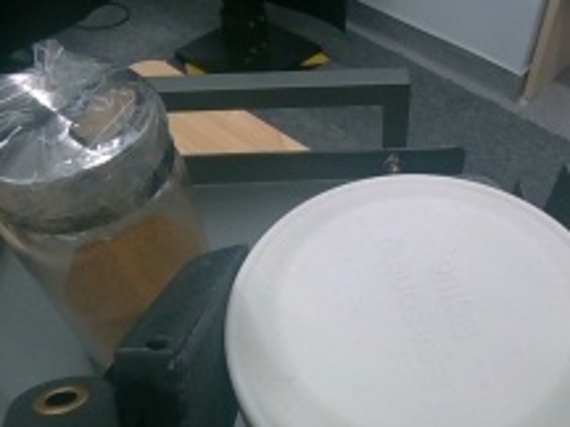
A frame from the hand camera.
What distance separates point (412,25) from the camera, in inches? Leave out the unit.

69.3

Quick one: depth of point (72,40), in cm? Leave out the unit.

179.7

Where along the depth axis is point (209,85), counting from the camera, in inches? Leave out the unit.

13.5

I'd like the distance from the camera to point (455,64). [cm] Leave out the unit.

173.2

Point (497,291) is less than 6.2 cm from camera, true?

No.

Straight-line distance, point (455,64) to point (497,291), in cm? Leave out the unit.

178.5

